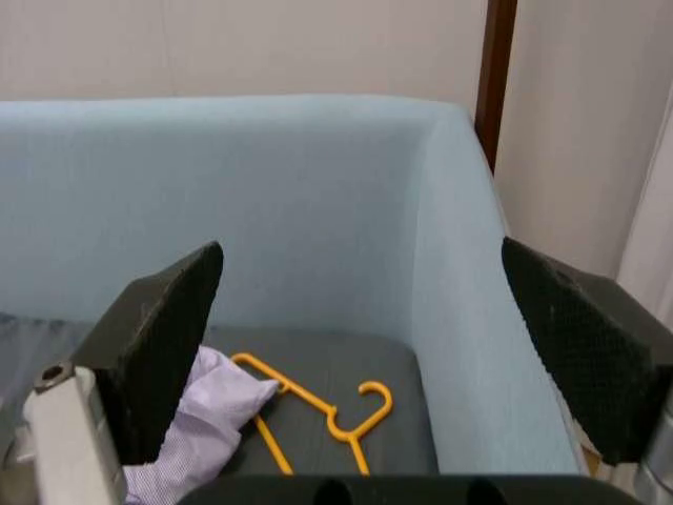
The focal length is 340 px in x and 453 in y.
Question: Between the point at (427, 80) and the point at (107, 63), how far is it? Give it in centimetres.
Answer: Around 76.9 centimeters

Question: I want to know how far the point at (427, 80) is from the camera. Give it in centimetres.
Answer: Around 77.0 centimeters

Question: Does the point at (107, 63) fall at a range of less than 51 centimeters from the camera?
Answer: No

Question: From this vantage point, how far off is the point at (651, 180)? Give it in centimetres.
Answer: Around 77.3 centimeters

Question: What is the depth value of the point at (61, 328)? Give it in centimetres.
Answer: Around 81.9 centimeters

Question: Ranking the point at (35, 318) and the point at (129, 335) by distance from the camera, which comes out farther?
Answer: The point at (35, 318)

